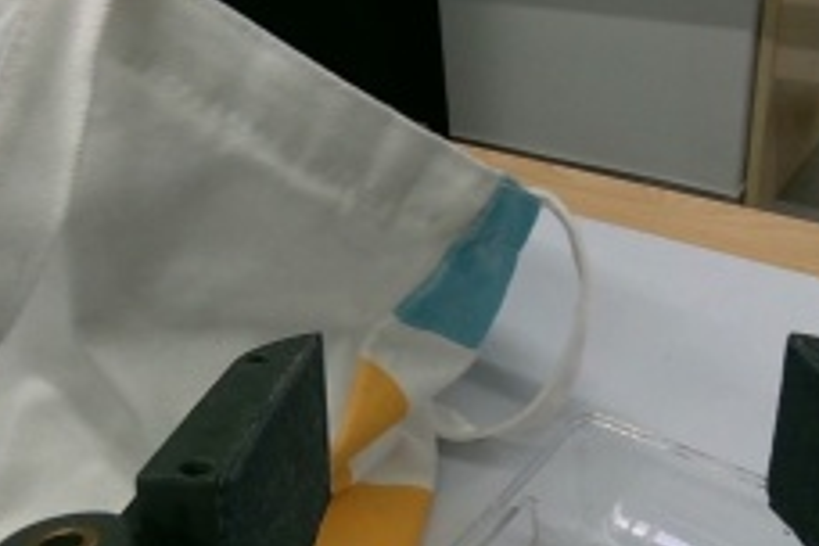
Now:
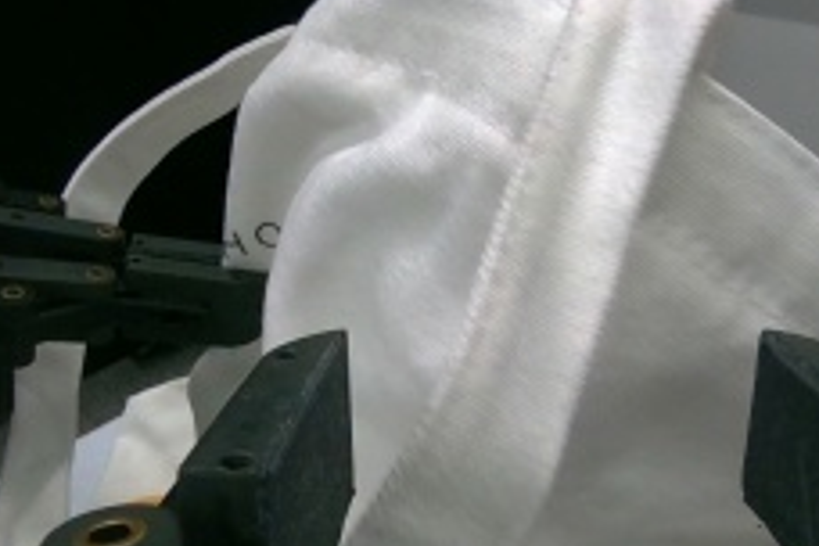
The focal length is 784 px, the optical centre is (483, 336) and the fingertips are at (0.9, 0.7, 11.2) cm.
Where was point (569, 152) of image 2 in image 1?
[57, 20]
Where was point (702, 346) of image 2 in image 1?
[199, 157]
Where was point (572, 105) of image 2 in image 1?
out of view
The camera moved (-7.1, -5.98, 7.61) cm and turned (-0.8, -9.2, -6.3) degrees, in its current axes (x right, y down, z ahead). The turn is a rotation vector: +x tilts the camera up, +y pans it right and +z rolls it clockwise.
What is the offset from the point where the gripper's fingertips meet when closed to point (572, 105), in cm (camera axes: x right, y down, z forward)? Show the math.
Same point in image 1: out of view, so can't triangulate
Depth by eye ~ 12.9 cm
Right of the camera = (x - centre x) * depth / focal length = (572 - 483) * 12.9 / 784 = 1.5 cm
Down from the camera = (y - centre y) * depth / focal length = (105 - 336) * 12.9 / 784 = -3.8 cm
Offset = (right, down, depth) - fingertips = (1.5, -3.8, 12.9) - (0.9, 0.7, 11.2) = (0.6, -4.5, 1.7) cm
Between the fingers? no
